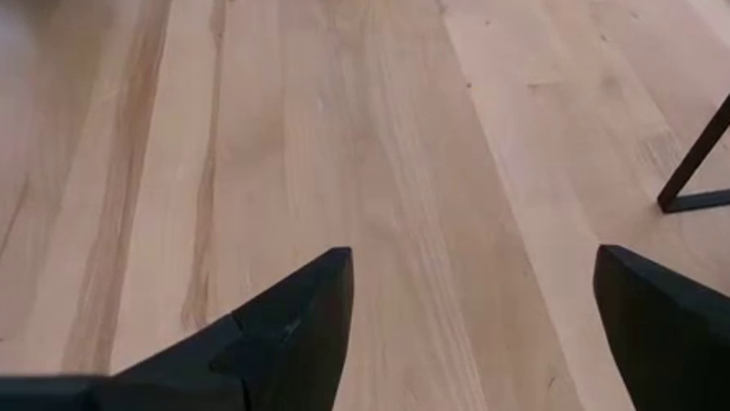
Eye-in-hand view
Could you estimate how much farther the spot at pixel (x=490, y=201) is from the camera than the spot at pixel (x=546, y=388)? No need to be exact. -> 7 centimetres.
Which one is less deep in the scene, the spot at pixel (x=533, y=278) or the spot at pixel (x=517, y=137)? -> The spot at pixel (x=533, y=278).
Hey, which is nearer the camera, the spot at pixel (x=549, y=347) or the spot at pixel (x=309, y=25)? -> The spot at pixel (x=549, y=347).
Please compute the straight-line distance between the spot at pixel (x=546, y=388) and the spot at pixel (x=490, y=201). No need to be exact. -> 12 centimetres.
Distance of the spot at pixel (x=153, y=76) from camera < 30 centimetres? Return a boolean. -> False
